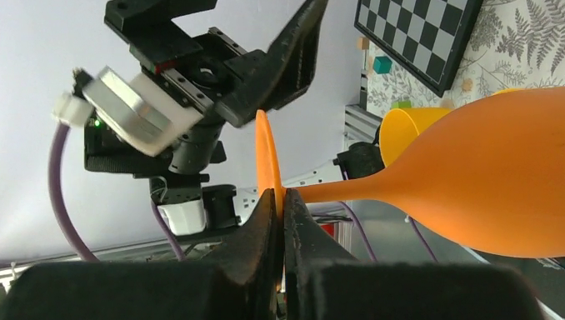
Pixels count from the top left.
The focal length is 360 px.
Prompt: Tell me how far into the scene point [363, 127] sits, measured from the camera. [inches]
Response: 32.5 inches

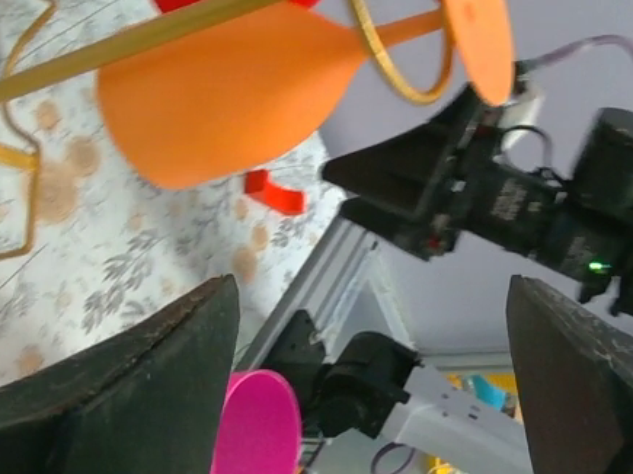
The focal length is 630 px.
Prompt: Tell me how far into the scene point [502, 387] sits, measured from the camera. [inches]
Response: 37.8 inches

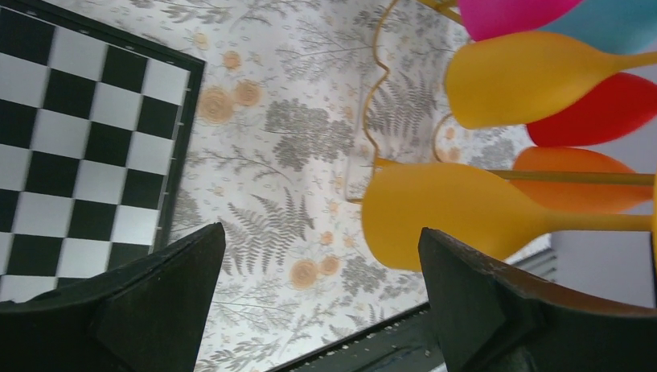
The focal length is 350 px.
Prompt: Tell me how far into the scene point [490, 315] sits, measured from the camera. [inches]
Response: 3.3 inches

